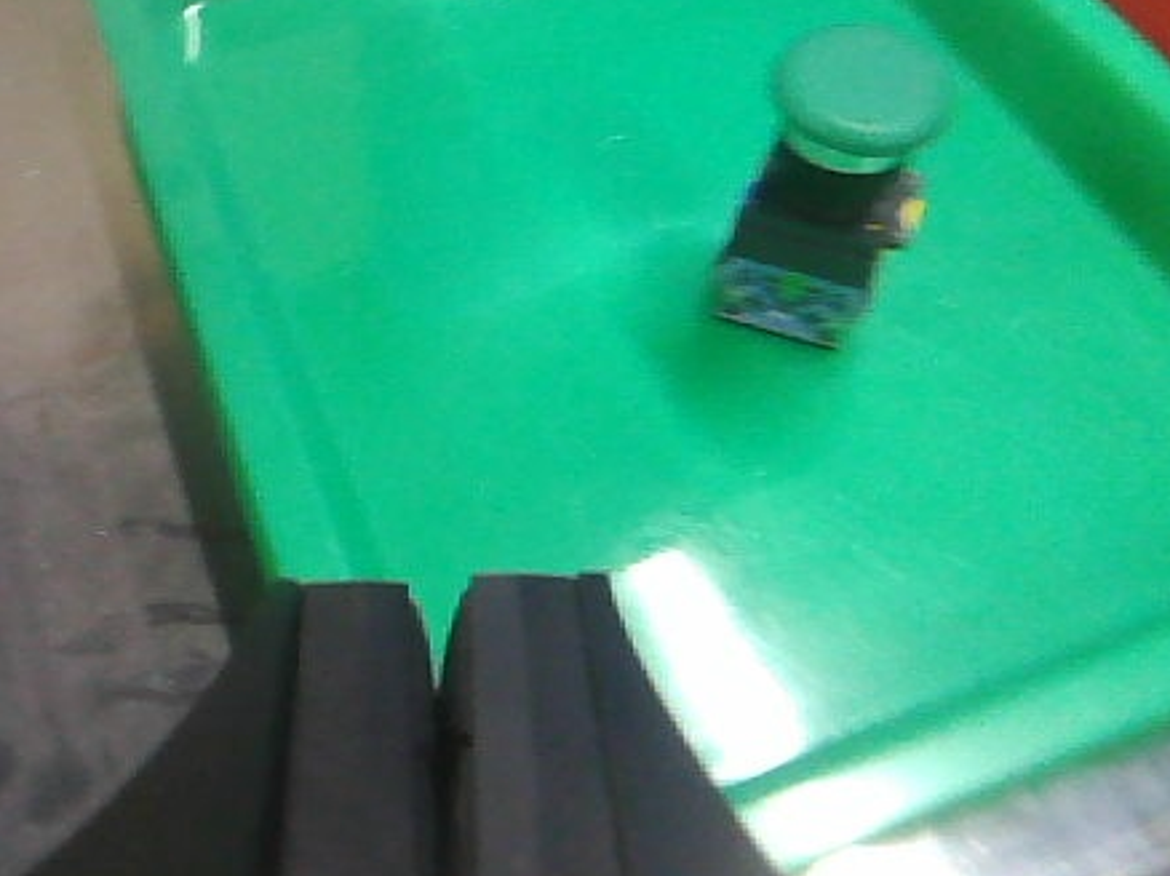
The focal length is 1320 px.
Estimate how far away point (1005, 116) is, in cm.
37.0
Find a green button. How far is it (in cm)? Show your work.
Pixel: (861, 92)
Edge pixels: (778, 98), (949, 98)
Span in pixels = 949 - 778 = 171 px
Real span ~ 3.4 cm
Depth = focal length * real span / span in pixels = 1320 * 3.4 / 171 = 26.2 cm
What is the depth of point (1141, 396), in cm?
31.1
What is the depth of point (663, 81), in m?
0.39
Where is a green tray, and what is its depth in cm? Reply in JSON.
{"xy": [447, 73], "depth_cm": 39.2}
